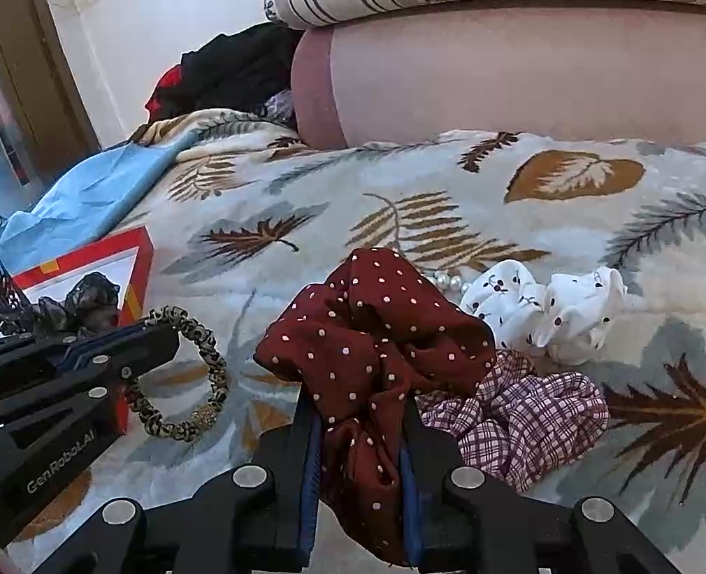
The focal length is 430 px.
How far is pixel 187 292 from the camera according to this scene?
13.90 inches

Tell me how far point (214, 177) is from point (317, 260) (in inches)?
12.49

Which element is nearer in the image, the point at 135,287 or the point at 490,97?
the point at 135,287

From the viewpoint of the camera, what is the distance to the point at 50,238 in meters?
0.53

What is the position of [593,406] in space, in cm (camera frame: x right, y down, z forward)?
(10.2, 5.1, 15.7)

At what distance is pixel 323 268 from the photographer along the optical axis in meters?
0.34

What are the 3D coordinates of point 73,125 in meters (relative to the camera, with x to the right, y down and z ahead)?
(-0.872, -0.501, 1.063)

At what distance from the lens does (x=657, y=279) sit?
9.37 inches

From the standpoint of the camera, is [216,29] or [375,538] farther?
[216,29]

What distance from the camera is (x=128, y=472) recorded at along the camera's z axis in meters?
0.21

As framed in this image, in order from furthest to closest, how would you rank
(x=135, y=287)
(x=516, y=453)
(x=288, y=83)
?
(x=288, y=83) → (x=135, y=287) → (x=516, y=453)

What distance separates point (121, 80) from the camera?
3.542 feet

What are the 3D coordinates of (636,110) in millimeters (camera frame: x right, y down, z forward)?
(356, -221, 420)

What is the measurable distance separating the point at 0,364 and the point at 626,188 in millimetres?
463

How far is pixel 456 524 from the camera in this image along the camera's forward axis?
0.07 metres

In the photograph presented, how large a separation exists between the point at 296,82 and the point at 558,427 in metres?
0.64

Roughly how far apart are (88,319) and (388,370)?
0.896ft

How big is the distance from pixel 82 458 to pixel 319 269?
0.24 m

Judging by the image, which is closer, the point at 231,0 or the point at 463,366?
the point at 463,366

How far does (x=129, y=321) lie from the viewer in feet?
1.01

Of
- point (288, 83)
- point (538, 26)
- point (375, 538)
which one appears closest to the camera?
point (375, 538)

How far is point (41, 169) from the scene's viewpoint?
3.272 ft
